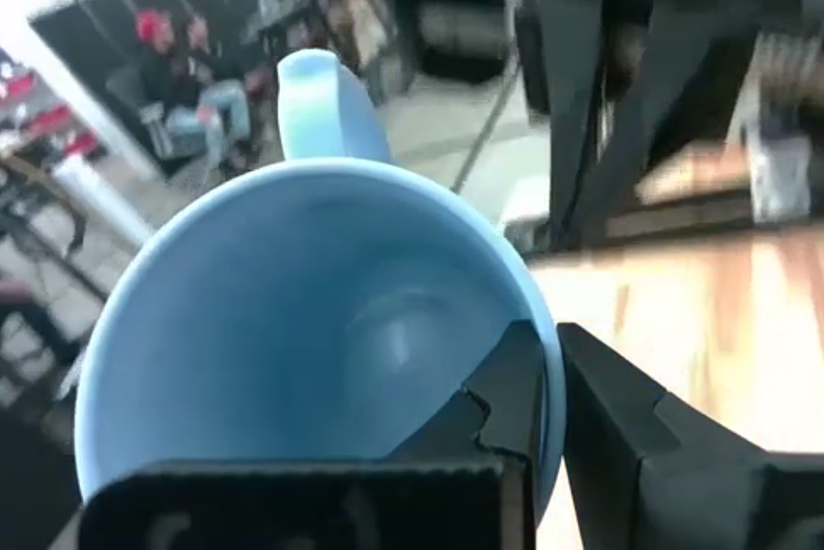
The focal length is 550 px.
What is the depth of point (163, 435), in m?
0.10
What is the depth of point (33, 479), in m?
2.07
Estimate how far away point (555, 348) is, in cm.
9.2
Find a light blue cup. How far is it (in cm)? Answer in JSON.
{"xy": [322, 296], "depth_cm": 13.9}
